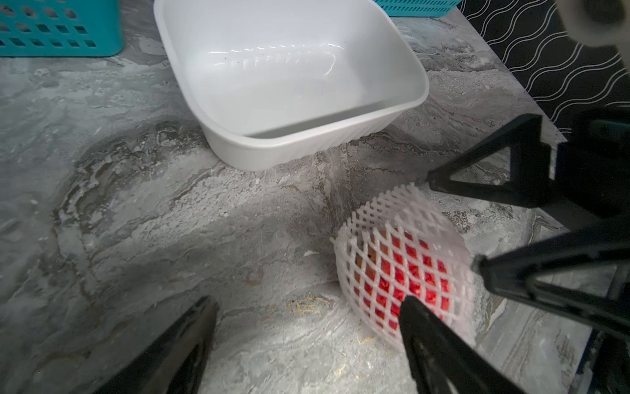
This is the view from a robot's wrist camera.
* **gripper advance to level with the teal basket near x=64, y=30 (m):** 0.138
* **end effector approach offset of the white tub near x=298, y=76 (m):** 0.228
* **shift to point the jaws at the teal basket near x=64, y=30 (m; positive means right and up):** -0.188, 0.112
* **alignment offset from the tool axis to the white tub near x=298, y=76 (m; count right and up as positive):** -0.014, 0.079
